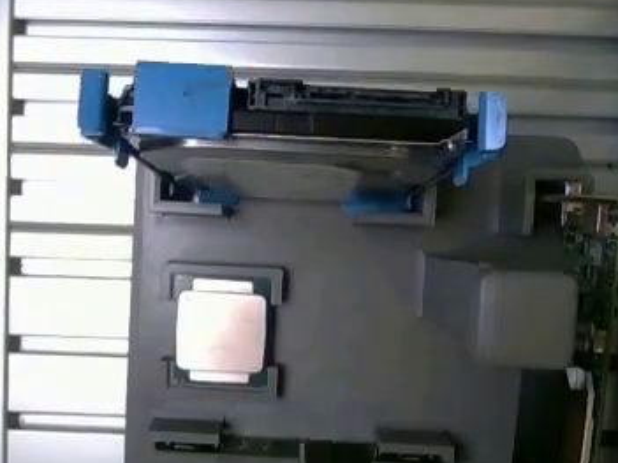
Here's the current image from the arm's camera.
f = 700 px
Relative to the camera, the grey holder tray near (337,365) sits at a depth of 0.34 m.
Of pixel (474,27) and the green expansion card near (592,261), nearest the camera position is the green expansion card near (592,261).
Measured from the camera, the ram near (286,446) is 0.34 m away.
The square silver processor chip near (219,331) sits 0.33 m from the camera.
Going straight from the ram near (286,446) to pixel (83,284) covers 0.13 m.
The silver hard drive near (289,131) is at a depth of 0.19 m.
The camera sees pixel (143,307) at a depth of 0.34 m.
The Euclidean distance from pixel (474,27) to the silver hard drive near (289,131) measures 0.20 m.
